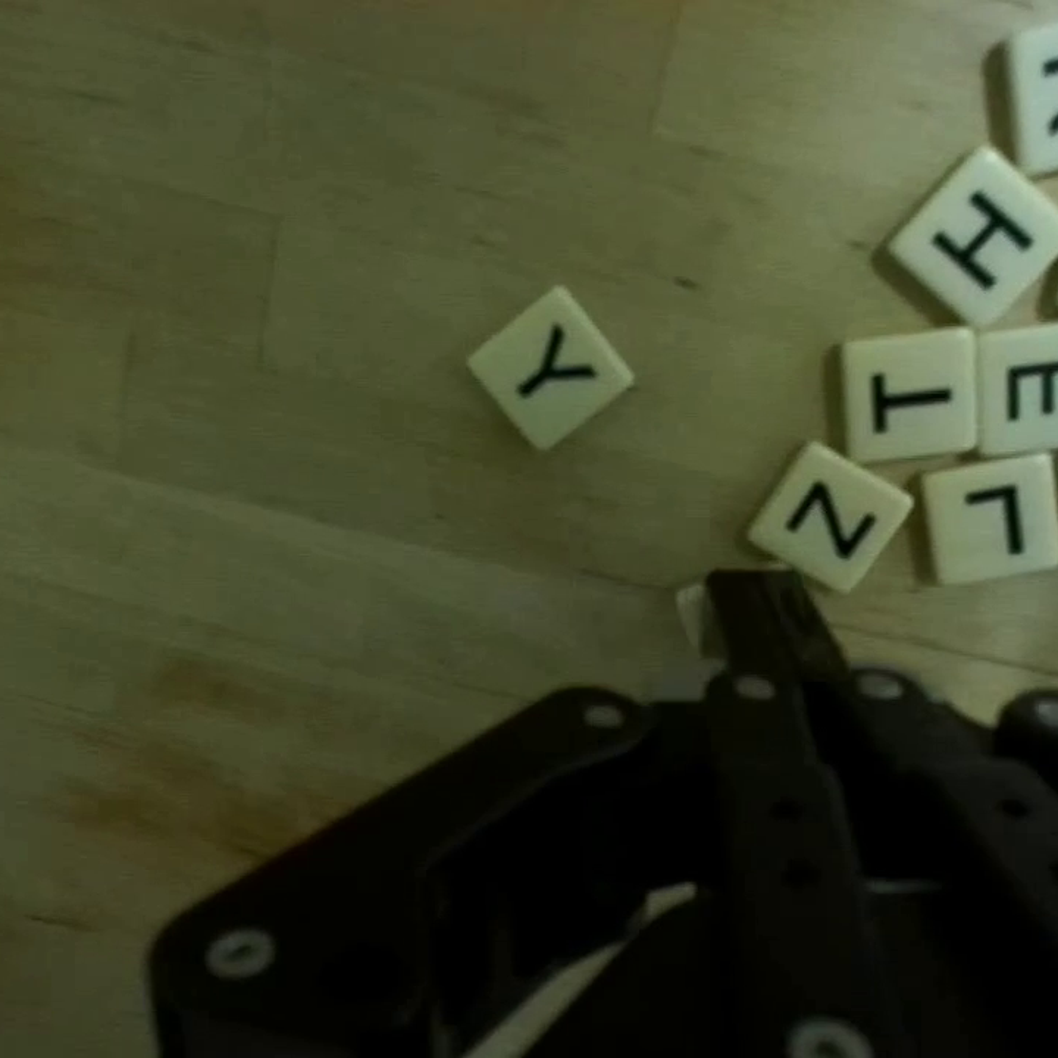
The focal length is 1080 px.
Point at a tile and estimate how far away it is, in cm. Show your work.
Pixel: (986, 232)
Endpoints: (934, 193), (1032, 284)
Size in pixels = sqrt((1032 - 934)^2 + (284 - 193)^2) = 134 px
True size ≈ 1.9 cm
Distance from the camera = focal length * true size / size in pixels = 1080 * 1.9 / 134 = 15.3 cm
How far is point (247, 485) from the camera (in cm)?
17.8
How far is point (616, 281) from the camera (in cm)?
16.2
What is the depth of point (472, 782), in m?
0.108
